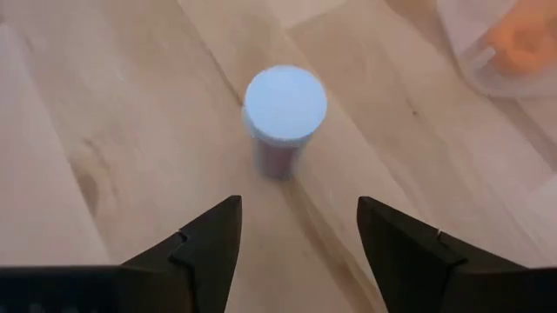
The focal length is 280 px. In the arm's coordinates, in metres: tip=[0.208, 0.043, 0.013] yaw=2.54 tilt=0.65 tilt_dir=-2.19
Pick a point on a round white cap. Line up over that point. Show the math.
Round white cap: at (285, 103)
Spot straight below the gripper: (295, 215)
Error right in the image ~ -0.008 m
Error up in the image ~ 0.028 m
Image right, in the arm's axes = (cos(yaw), sin(yaw)) = (cos(2.54), sin(2.54)) = (-0.824, 0.566)
Image up, in the arm's axes = (-sin(yaw), cos(yaw)) = (-0.566, -0.824)
Move = error right * image right + error up * image up = -0.008 * (-0.824, 0.566) + 0.028 * (-0.566, -0.824) = (-0.009, -0.028) m
Goal = tip + move = (0.208, 0.043) + (-0.009, -0.028) = (0.199, 0.015) m
Length of the move = sqrt((-0.009)**2 + (-0.028)**2) = 0.029 m
Lined up before the move (within 0.02 m)? 0.029 >= 0.02, so no
